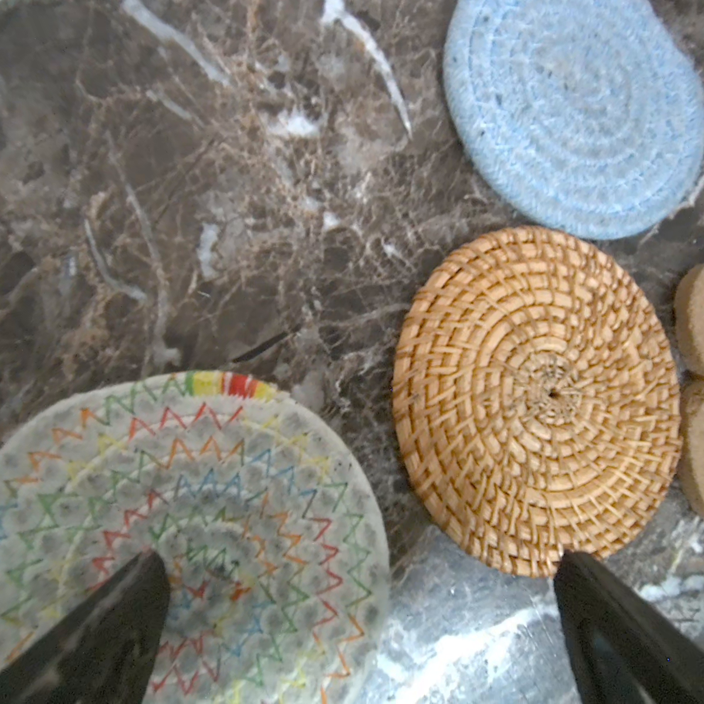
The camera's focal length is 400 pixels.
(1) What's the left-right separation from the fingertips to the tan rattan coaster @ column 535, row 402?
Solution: 5.8 cm to the right
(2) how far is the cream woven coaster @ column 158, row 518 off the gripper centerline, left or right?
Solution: 5.1 cm to the left
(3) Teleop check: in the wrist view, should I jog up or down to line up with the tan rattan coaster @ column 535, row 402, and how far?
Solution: 1.6 cm up
